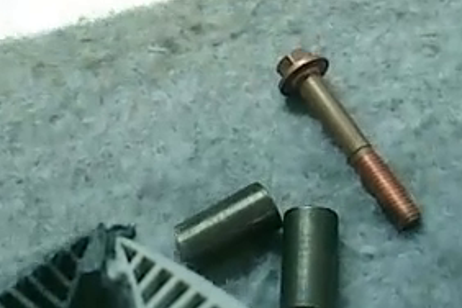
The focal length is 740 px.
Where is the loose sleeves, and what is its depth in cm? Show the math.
Location: (230, 223)
Edges: (178, 249), (273, 203)
Size in the image = sqrt((273 - 178)^2 + (249 - 203)^2) = 106 px
Real size ≈ 3.5 cm
Depth = focal length * real size / size in the image = 740 * 3.5 / 106 = 24.4 cm
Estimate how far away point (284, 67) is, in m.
0.273
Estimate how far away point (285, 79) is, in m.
0.269
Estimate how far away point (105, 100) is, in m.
0.295
